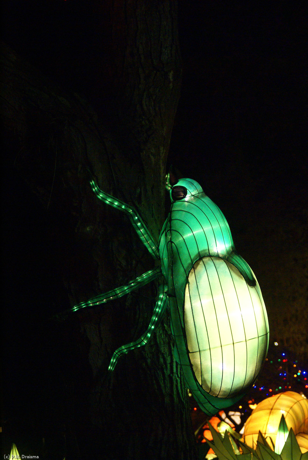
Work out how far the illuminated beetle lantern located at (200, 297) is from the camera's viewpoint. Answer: 304.7cm
